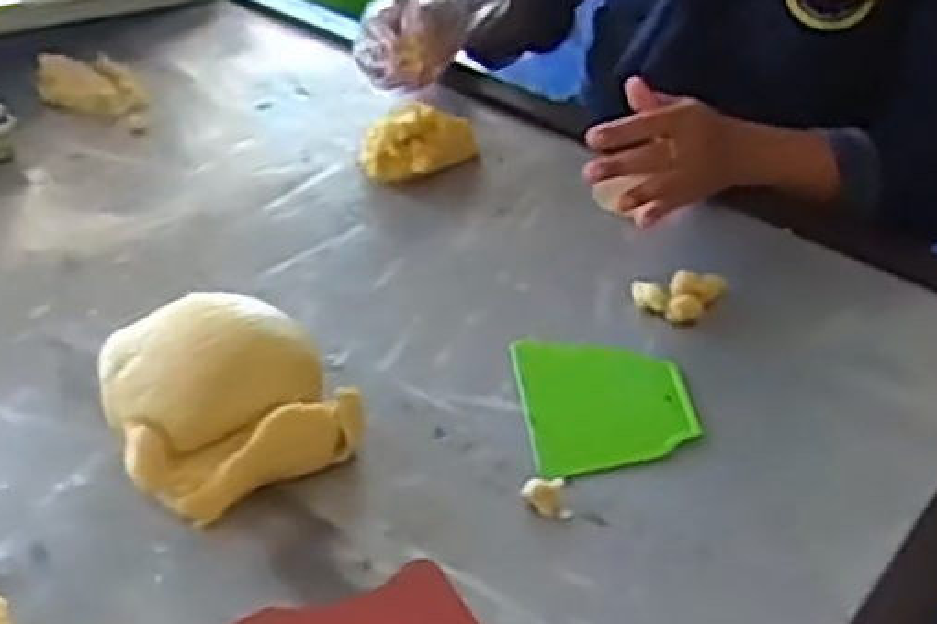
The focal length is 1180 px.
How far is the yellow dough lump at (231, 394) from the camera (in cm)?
69.2
